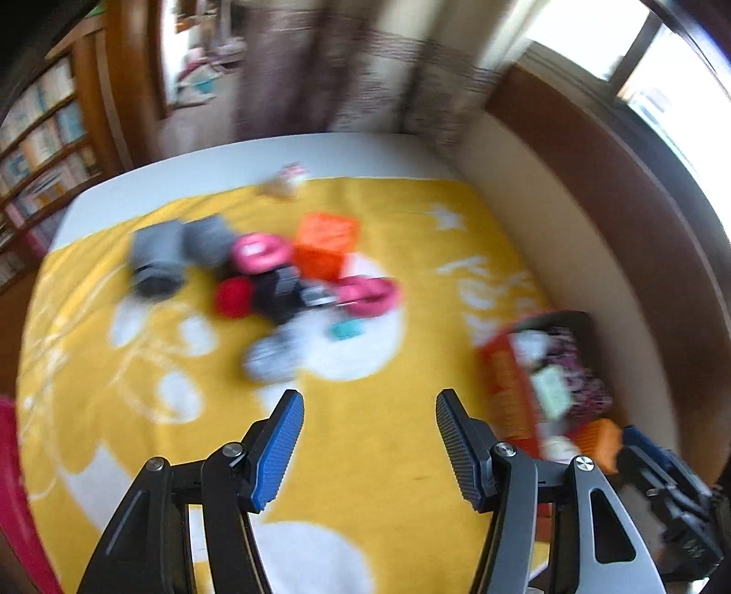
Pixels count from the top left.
Q1. What's the range from the camera to the orange box at pixel (327, 245) in inches? Just the number.
A1. 10.2

Q2. I'm wondering how far the spot at (241, 482) is from the yellow blanket at pixel (387, 457). In inches, please. Just the number.
A2. 7.3

Q3. How far off is the orange box at pixel (327, 245) from the grey cloth at pixel (275, 353) in inches? Just the number.
A3. 4.5

Q4. How far away from the viewer does the grey cloth at pixel (275, 353) sit in inches? Just the number.
A4. 8.5

Q5. Would the yellow blanket at pixel (387, 457) be more than 4.3 inches from the camera in this shot? True or false?
A5. True

Q6. How far from the camera would you say the spot at (462, 152) is in inches? Just the number.
A6. 17.4

